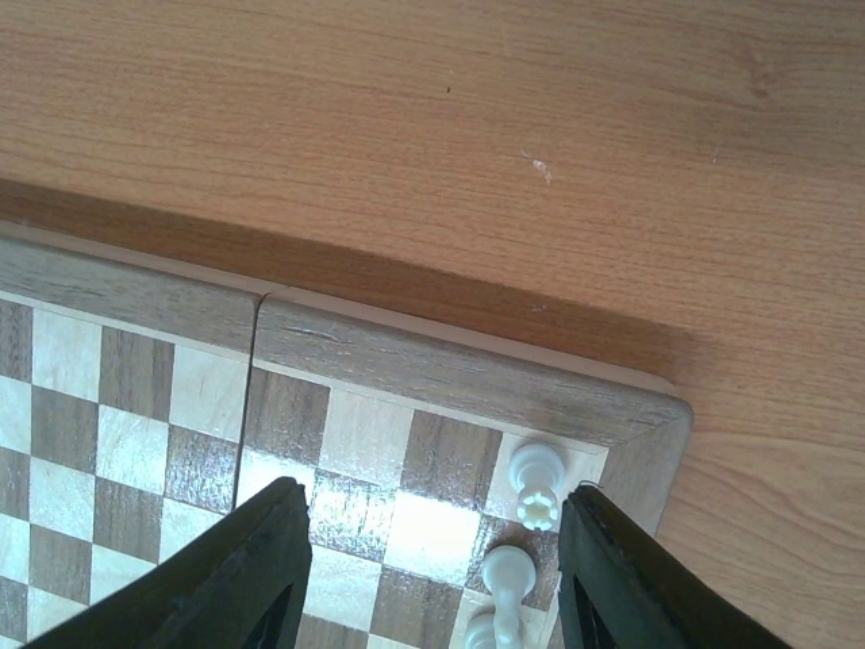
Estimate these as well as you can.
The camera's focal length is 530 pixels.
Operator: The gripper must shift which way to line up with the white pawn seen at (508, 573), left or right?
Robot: right
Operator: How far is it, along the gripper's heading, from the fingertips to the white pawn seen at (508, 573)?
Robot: about 1.9 inches
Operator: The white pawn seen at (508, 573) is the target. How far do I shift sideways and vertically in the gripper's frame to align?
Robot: right by 0.9 inches, down by 2.9 inches
